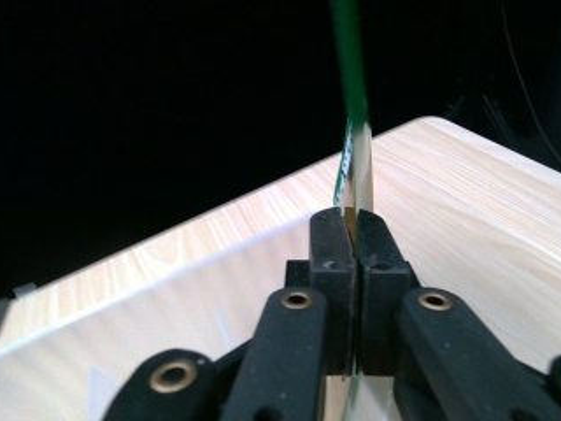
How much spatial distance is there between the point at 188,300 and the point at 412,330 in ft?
0.612

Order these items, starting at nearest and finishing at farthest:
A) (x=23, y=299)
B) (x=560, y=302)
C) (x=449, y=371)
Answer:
(x=449, y=371)
(x=560, y=302)
(x=23, y=299)

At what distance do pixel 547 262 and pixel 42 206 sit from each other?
0.837 m

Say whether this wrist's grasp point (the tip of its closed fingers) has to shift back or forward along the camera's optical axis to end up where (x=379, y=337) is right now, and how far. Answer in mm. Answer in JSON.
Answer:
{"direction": "back", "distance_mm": 36}

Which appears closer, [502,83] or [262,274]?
[262,274]

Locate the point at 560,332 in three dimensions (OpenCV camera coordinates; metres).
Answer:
(0.181, 0.079, 0.233)

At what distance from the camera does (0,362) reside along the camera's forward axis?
0.205 metres

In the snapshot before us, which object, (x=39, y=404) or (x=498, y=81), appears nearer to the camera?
(x=39, y=404)

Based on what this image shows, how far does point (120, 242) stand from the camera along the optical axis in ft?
2.908

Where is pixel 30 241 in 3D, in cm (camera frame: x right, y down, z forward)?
(-50.4, 6.2, 80.1)

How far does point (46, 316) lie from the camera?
349 millimetres

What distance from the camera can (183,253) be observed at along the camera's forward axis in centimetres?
37.3

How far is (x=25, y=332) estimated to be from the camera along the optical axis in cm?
34.0

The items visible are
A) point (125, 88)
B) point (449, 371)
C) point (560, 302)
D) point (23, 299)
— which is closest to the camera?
point (449, 371)

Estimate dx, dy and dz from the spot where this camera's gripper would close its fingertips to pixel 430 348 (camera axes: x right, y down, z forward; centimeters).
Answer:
(0.7, 1.4, -5.6)

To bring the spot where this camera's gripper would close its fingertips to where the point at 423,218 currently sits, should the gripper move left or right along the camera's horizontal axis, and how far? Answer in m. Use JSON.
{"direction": "right", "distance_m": 0.115}

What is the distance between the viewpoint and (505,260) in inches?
11.23

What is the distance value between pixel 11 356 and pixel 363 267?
0.213 metres

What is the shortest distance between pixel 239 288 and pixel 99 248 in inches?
29.02

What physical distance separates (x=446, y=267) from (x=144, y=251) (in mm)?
282

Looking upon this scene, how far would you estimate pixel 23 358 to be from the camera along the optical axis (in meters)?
0.209

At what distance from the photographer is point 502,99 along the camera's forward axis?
1.175m

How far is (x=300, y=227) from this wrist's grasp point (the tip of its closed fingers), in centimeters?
12.4

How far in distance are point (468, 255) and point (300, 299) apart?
0.271 meters

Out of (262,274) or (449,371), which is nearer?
(449,371)

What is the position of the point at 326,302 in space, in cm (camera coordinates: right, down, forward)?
(0.8, 1.7, 6.8)

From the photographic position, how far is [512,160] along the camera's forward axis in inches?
14.74
